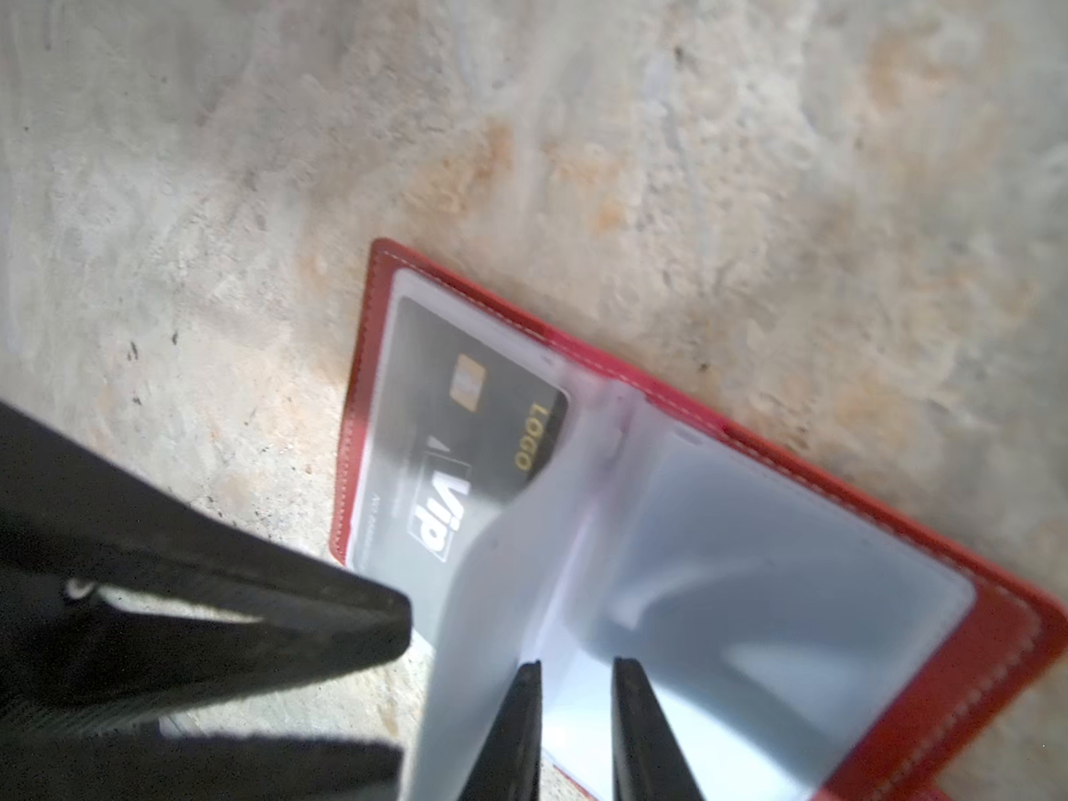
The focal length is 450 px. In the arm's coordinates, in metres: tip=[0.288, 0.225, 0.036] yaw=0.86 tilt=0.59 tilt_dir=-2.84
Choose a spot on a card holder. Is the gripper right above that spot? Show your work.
Card holder: pixel (832, 643)
Going straight down, the gripper lands at: (611, 637)
Error right in the image ~ 0.048 m
Error up in the image ~ 0.012 m
Image right, in the arm's axes = (cos(yaw), sin(yaw)) = (cos(0.86), sin(0.86)) = (0.652, 0.758)
Image up, in the arm's axes = (-sin(yaw), cos(yaw)) = (-0.758, 0.652)
Move = error right * image right + error up * image up = 0.048 * (0.652, 0.758) + 0.012 * (-0.758, 0.652) = (0.022, 0.044) m
Target = tip + move = (0.288, 0.225) + (0.022, 0.044) = (0.310, 0.269) m
Length of the move = sqrt(0.022**2 + 0.044**2) = 0.049 m
Lined up (within 0.02 m)? 0.049 >= 0.02, so no
